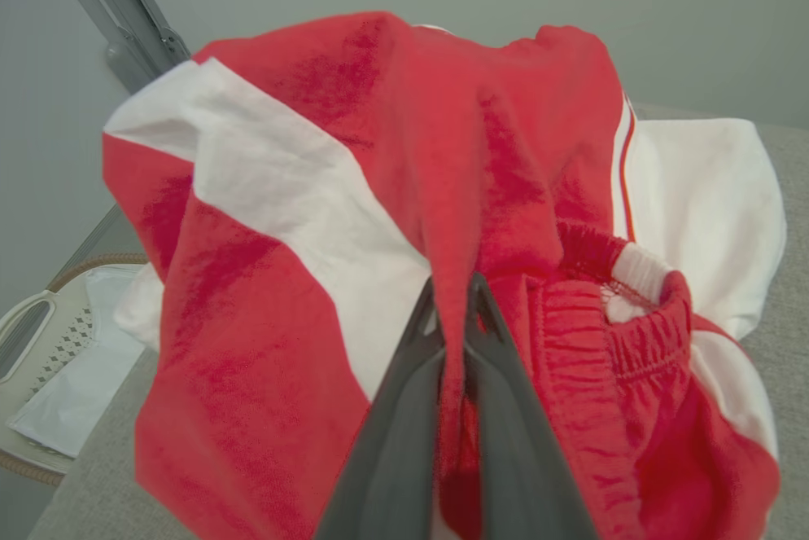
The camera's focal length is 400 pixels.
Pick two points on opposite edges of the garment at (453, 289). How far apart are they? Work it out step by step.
Physical size ≈ 23.9 cm
Endpoints: (133, 291), (764, 289)
Size in the image = √((764 − 133)² + (291 − 289)²) = 631 px
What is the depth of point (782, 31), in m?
0.39
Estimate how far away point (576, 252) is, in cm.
13.3
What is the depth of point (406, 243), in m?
0.11
